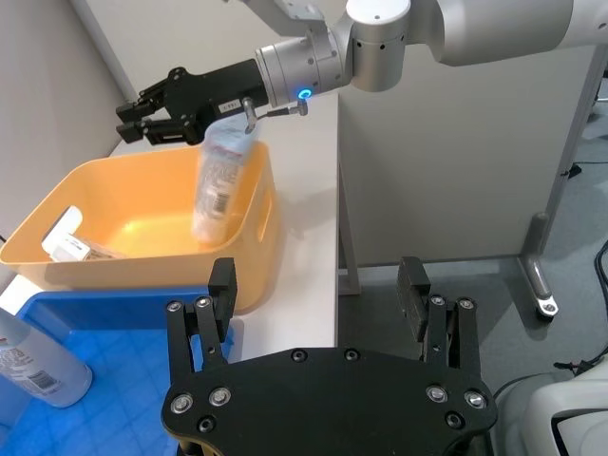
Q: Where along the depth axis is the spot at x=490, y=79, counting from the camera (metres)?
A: Around 0.908 m.
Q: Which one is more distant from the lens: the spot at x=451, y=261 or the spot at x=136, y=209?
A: I think the spot at x=451, y=261.
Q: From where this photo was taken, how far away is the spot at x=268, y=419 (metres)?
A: It's about 0.106 m away.
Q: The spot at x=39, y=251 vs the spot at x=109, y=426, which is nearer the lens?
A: The spot at x=109, y=426 is nearer.
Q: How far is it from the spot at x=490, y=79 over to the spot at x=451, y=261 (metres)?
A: ~0.811 m
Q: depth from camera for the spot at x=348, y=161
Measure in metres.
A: The depth is 1.095 m.
